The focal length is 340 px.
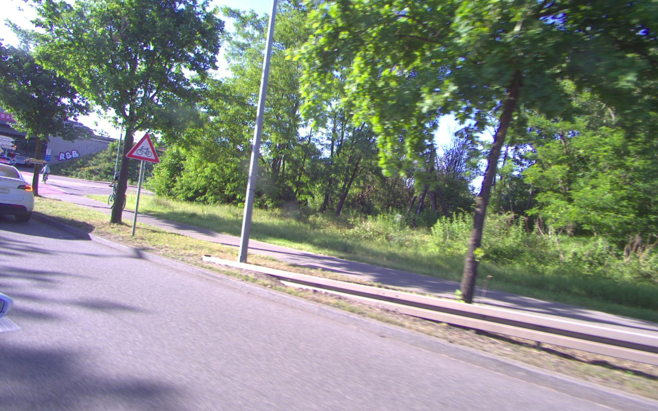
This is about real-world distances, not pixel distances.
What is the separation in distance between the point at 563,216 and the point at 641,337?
7882 millimetres

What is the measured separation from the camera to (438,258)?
1045 centimetres

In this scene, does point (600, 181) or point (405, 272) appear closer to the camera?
point (405, 272)

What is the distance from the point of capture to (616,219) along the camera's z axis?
35.8 feet

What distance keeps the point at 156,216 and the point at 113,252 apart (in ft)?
28.8

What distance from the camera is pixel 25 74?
1506cm

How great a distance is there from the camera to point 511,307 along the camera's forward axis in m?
6.62

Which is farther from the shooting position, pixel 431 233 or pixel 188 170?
pixel 188 170

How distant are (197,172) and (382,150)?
1977 cm

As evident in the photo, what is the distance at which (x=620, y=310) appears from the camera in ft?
23.3

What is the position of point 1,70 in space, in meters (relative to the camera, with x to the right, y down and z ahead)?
(-14.77, -6.21, 15.16)

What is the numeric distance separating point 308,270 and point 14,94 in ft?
54.1

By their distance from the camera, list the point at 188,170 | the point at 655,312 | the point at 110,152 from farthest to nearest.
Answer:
the point at 110,152 > the point at 188,170 > the point at 655,312

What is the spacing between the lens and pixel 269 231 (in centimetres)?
1412

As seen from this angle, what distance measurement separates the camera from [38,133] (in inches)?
662

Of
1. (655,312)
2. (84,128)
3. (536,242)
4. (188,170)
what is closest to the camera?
(655,312)

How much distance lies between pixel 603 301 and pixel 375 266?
5389mm

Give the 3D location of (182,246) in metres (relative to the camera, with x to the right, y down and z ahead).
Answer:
(-3.88, 0.81, 8.84)

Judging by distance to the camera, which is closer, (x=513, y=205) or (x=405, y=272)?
(x=405, y=272)

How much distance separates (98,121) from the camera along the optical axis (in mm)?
10636

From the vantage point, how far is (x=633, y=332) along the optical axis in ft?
18.9

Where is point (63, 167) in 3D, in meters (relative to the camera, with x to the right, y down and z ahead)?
(-41.07, -7.01, 52.04)

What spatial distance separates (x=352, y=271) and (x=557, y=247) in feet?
29.1
